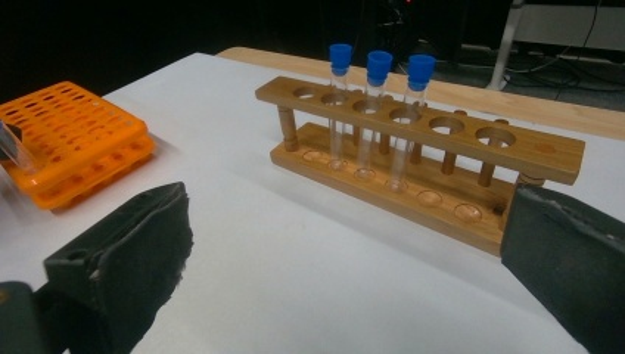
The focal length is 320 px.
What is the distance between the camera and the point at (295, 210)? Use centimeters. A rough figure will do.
29 centimeters
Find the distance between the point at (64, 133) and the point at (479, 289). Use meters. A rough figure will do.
0.43 meters
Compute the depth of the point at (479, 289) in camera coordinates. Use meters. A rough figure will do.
0.21 meters
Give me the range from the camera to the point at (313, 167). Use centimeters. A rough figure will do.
31 centimeters
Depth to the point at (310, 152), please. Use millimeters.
329 millimeters
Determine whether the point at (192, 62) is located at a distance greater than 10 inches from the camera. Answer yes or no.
yes
